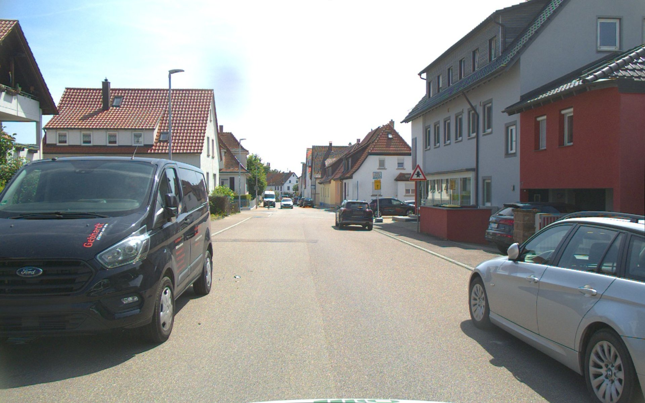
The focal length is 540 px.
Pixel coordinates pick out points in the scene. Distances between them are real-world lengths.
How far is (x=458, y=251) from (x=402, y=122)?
70.9ft

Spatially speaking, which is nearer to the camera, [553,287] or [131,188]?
[553,287]

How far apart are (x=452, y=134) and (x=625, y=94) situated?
14.3 meters

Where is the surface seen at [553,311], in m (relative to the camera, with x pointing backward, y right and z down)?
(-4.88, 2.02, 0.97)

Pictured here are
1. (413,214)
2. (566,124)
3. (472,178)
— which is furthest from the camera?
(413,214)

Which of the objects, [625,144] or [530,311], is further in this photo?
[625,144]

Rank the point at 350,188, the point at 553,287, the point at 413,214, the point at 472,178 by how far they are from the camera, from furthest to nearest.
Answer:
the point at 350,188
the point at 413,214
the point at 472,178
the point at 553,287

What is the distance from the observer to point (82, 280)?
4870 mm

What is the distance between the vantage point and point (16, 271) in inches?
190

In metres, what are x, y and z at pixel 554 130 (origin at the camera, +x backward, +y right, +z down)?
(-18.61, 7.79, -2.21)

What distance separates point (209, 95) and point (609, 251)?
41.6 metres

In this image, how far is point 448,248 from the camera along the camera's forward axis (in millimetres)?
17739

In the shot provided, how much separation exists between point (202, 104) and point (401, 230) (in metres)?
22.2

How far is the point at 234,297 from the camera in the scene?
8591mm

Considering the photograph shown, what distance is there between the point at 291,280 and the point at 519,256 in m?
5.34

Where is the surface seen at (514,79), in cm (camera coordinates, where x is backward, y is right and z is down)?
(-2164, 747, -452)

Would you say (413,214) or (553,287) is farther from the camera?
(413,214)

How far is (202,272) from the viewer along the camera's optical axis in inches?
319

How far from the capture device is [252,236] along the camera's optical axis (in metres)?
21.9

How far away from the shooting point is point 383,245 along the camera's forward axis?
1903 cm

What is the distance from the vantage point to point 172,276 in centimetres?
617

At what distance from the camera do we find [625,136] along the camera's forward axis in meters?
15.0

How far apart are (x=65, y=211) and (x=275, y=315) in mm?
3068
